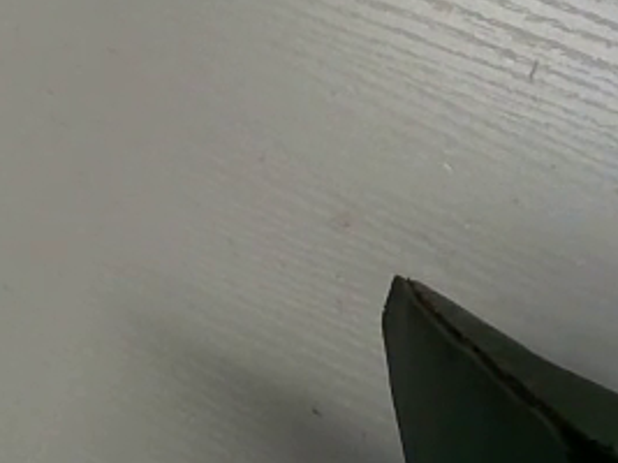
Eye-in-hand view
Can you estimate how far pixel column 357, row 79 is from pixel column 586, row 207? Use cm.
Roughly 6.6 centimetres.
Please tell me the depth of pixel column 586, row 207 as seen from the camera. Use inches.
It's 9.1 inches away.
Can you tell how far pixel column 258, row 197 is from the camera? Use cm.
25.6 centimetres, roughly.
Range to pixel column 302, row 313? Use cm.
25.4 centimetres from the camera.
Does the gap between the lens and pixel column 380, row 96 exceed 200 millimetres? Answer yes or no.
yes
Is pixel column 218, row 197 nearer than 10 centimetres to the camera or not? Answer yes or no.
no
